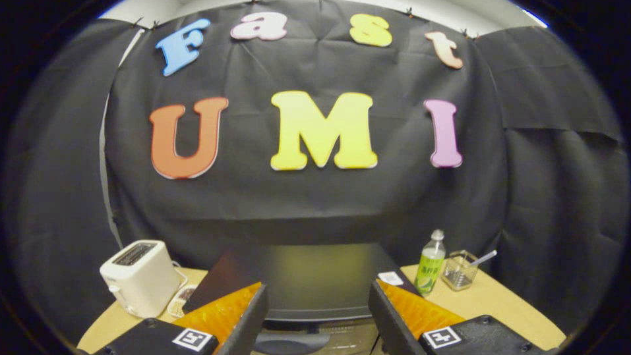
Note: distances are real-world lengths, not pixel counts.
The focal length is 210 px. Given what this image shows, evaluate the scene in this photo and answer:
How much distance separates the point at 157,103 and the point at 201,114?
0.894 feet

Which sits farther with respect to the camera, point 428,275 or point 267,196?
point 267,196

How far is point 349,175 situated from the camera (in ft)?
2.290

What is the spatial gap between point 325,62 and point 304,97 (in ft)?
0.686

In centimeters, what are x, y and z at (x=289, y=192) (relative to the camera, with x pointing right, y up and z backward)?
(-8.5, -5.5, -68.3)

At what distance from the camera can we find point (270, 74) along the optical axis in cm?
69.7

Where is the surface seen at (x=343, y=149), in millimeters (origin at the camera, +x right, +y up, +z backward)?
(92, 111, -707)

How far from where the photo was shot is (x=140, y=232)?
24.27 inches

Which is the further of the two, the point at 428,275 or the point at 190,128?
the point at 190,128

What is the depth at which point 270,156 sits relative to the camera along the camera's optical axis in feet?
2.243

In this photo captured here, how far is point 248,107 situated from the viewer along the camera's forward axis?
686 mm

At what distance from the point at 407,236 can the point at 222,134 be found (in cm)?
78.0

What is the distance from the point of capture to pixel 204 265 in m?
0.639

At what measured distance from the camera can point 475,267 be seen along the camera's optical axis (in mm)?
406

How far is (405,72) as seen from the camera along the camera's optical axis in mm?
730

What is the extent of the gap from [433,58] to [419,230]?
0.914 metres

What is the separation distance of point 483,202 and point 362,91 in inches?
29.69

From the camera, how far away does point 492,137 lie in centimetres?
72.7

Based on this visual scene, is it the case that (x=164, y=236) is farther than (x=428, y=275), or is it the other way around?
(x=164, y=236)

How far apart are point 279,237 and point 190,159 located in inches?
17.58

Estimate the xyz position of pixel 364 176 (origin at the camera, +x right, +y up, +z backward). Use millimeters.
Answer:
(166, 7, -704)
